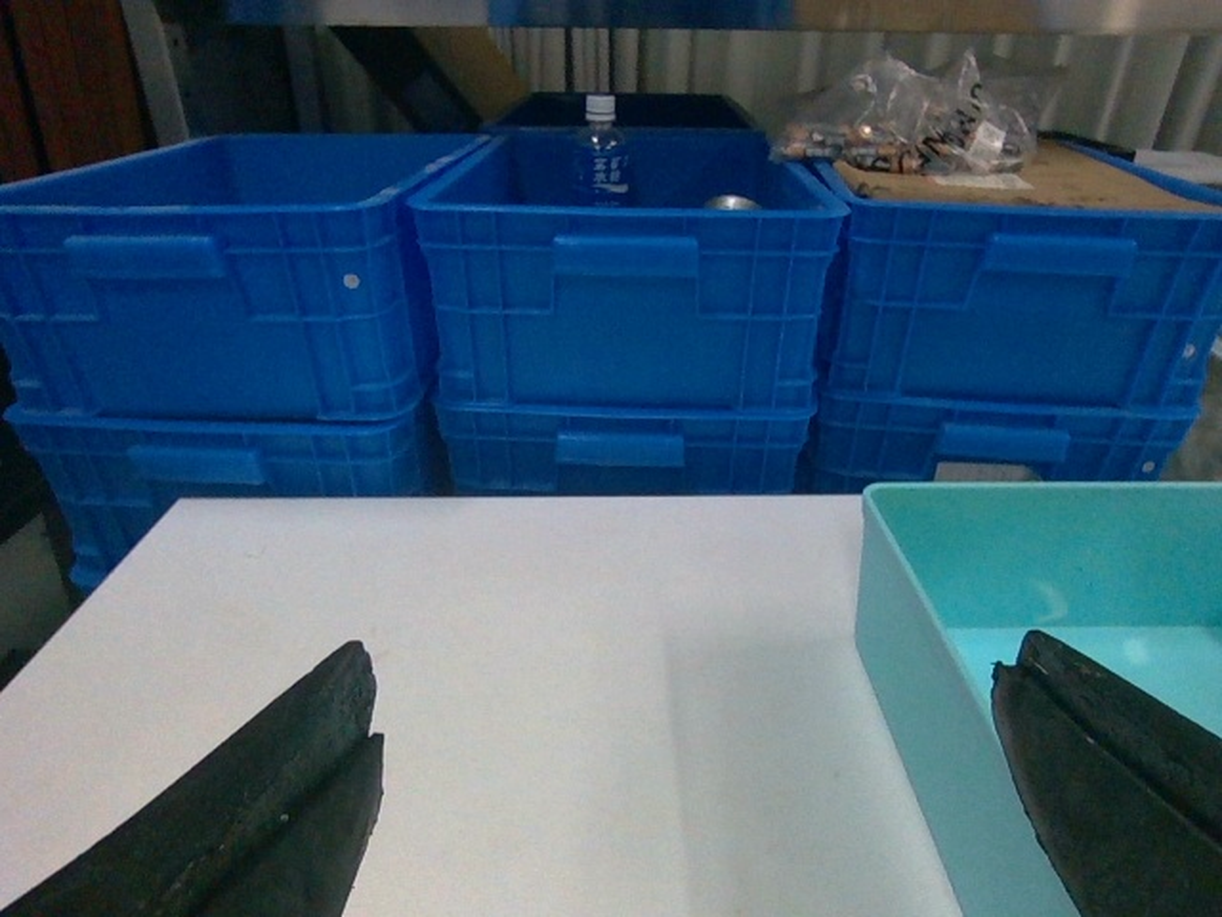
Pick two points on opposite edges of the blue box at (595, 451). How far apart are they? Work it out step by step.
Physical size ≈ 28.9 cm
Opposite edges: (448, 447), (795, 457)
Size in the image = sqrt((795 - 448)^2 + (457 - 447)^2) = 347 px
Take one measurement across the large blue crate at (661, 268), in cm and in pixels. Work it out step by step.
Physical size ≈ 29.0 cm
Opposite edges: (429, 266), (824, 271)
Size in the image = sqrt((824 - 429)^2 + (271 - 266)^2) = 395 px
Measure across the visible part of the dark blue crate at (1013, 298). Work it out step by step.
Physical size ≈ 15.7 cm
Opposite edges: (1005, 401), (1021, 206)
Size in the image = sqrt((1021 - 1005)^2 + (401 - 206)^2) = 196 px
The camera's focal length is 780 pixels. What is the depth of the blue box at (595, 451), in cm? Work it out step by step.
Distance from the camera = focal length * physical size / size in the image = 780 * 28.9 / 347 = 65.0 cm
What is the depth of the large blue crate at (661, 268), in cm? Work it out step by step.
Distance from the camera = focal length * physical size / size in the image = 780 * 29.0 / 395 = 57.3 cm
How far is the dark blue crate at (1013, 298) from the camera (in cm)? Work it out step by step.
Distance from the camera = focal length * physical size / size in the image = 780 * 15.7 / 196 = 62.5 cm
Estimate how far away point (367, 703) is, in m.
0.099
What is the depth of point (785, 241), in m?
0.549
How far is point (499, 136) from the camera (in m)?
0.860
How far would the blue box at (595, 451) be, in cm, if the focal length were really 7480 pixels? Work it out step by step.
Distance from the camera = focal length * physical size / size in the image = 7480 * 28.9 / 347 = 623.0 cm
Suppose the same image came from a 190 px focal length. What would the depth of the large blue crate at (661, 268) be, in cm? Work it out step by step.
Distance from the camera = focal length * physical size / size in the image = 190 * 29.0 / 395 = 13.9 cm
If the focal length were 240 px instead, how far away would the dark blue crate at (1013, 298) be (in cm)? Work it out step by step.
Distance from the camera = focal length * physical size / size in the image = 240 * 15.7 / 196 = 19.2 cm
